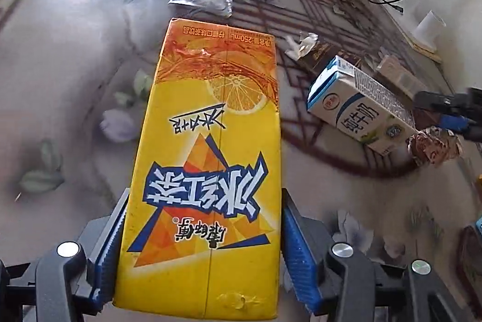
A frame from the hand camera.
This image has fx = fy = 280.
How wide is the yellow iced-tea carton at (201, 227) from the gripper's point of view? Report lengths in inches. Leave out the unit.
2.1

